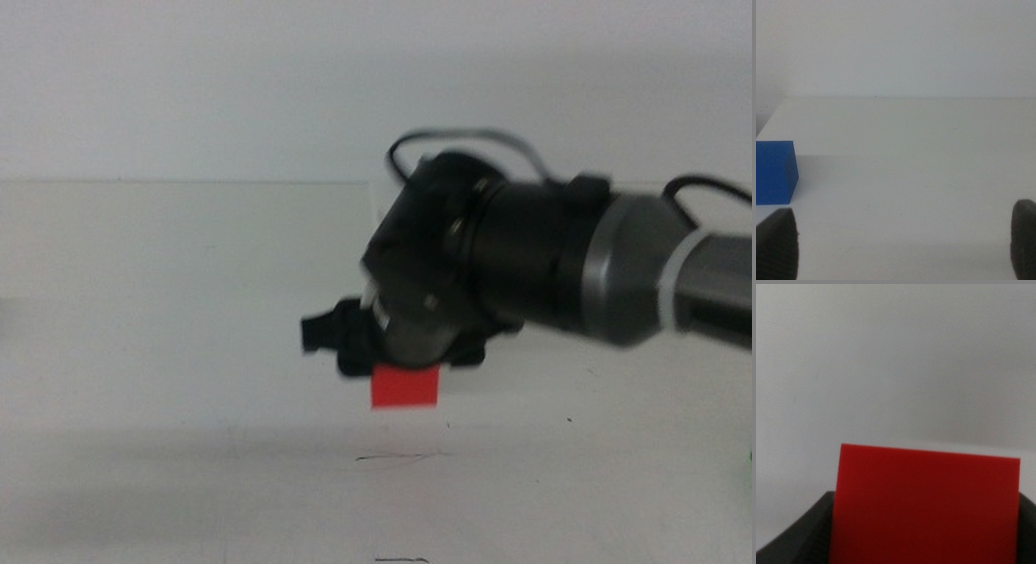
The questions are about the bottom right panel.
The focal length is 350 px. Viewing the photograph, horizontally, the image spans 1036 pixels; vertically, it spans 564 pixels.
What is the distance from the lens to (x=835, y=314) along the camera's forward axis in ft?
0.730

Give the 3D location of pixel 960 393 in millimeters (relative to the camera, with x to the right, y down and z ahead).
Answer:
(39, -19, 212)

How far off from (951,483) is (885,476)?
20 mm

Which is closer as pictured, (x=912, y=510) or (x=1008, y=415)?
(x=912, y=510)

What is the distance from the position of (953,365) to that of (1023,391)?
0.145ft

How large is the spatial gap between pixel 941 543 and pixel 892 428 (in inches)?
4.50

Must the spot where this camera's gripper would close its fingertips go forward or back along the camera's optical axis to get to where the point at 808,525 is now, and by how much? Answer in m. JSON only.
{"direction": "back", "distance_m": 0.027}

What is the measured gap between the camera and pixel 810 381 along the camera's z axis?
21.6 centimetres

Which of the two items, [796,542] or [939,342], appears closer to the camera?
[796,542]

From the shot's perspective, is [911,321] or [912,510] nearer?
[912,510]

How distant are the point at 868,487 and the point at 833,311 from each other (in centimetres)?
15.2

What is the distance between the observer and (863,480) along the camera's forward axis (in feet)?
0.343

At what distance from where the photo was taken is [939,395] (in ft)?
0.696

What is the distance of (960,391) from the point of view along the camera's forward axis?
212 millimetres

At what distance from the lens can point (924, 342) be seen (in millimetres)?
218

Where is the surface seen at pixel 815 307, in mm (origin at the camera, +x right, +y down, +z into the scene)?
(-51, -74, 224)

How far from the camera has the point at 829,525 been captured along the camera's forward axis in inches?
3.86

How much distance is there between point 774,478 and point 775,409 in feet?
0.137

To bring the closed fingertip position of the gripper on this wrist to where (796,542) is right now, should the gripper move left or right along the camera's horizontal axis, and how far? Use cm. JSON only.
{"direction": "left", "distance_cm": 3.1}

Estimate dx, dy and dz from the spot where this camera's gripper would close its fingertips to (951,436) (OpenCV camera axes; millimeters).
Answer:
(26, -25, 89)

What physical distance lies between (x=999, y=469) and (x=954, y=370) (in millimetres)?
119

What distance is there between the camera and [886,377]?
8.46 inches

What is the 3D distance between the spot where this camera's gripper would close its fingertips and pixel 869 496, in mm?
24

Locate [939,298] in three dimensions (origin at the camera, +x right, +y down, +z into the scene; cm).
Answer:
(2.8, -7.9, 22.2)

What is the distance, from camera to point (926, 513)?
4.01 inches
